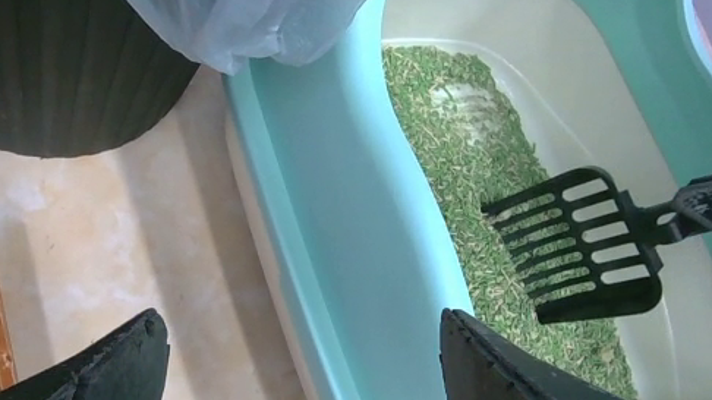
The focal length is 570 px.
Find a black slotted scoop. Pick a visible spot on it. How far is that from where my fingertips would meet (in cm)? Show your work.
Where the fingertips would meet: at (304, 325), depth ~ 14.9 cm
Black slotted scoop: at (580, 243), depth ~ 37.9 cm
Forward = object depth - fingertip depth = 37.9 - 14.9 = 23.0 cm
Right of the fingertips ~ 18.5 cm
Down from the fingertips ~ -2.4 cm
Total distance = sqrt(forward**2 + right**2 + down**2) = sqrt(23.0**2 + 18.5**2 + (-2.4)**2) = 29.6 cm
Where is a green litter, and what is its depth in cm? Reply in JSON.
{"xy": [460, 125], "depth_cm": 46.7}
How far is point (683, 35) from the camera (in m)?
0.362
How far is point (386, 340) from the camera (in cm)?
25.0
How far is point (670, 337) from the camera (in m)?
0.444
